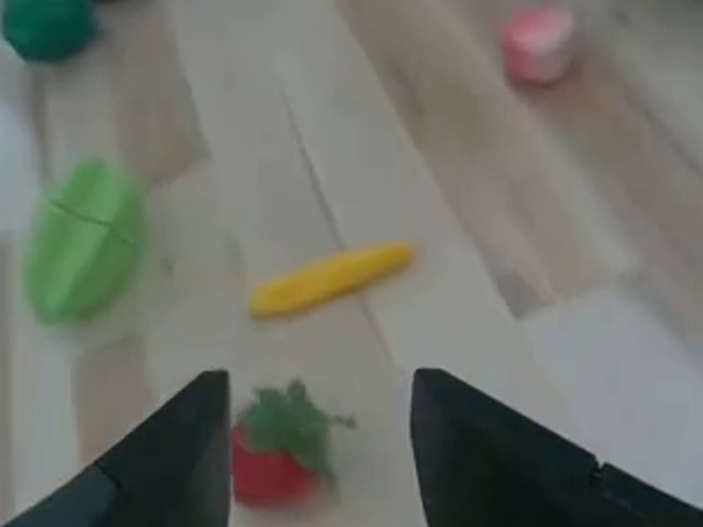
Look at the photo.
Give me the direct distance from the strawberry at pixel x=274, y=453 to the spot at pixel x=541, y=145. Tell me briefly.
Roughly 0.156m in a straight line.
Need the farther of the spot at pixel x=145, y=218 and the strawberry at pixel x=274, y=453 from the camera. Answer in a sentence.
The spot at pixel x=145, y=218 lies farther out.
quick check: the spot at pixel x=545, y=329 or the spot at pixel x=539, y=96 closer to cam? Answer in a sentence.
Pretty sure it's the spot at pixel x=545, y=329.
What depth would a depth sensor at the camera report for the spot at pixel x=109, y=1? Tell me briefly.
Looks like 0.462m.
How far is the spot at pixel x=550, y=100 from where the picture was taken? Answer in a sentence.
I'd say 0.304m.
